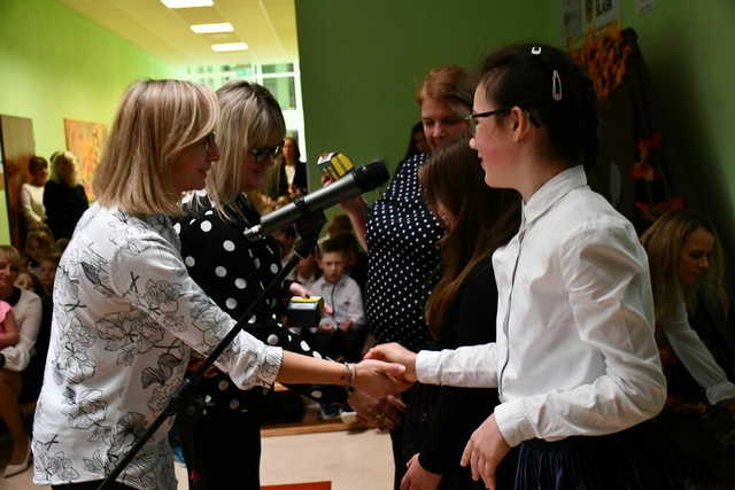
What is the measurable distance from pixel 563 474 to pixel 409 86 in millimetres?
3248

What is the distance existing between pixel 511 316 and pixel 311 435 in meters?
3.04

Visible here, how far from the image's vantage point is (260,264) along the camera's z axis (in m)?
1.64

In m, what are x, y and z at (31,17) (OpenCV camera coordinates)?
(-3.26, -2.21, 6.97)

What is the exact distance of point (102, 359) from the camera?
125 centimetres

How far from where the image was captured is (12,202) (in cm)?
636

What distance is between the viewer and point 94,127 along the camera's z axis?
8.90 meters

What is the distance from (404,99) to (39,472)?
320cm

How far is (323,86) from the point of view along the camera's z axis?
13.4 ft

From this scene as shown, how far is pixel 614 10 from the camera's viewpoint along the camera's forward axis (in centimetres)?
304

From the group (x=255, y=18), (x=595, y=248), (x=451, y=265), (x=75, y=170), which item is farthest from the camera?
(x=255, y=18)

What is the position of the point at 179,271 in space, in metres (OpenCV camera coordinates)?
(-0.33, 0.05, 1.28)

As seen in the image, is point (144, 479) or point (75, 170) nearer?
point (144, 479)

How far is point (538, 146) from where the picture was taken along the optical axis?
3.69ft

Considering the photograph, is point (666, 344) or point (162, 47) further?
point (162, 47)

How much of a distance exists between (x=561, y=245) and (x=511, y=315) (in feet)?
0.55

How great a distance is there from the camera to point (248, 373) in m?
1.39

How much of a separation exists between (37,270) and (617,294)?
450 centimetres

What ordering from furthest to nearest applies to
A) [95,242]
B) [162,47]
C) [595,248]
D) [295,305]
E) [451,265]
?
[162,47]
[295,305]
[451,265]
[95,242]
[595,248]

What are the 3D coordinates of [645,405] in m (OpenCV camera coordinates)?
(0.38, 0.22, 0.98)

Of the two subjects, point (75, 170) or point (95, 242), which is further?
point (75, 170)

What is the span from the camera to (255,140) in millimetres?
1624

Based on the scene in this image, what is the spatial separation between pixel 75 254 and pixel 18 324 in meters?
2.99
